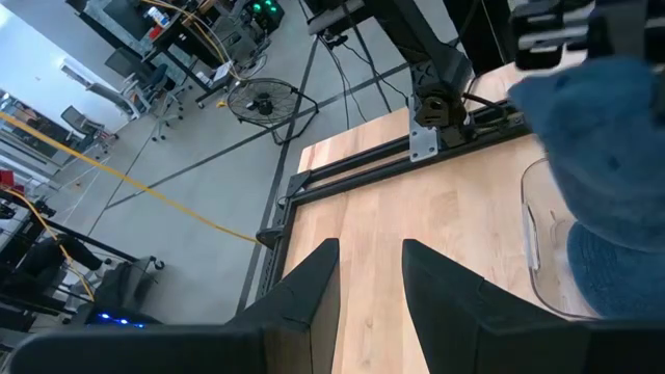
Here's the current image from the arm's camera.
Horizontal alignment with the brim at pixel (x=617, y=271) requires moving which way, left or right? Right
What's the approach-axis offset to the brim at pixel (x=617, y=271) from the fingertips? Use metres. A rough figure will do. 0.18 m
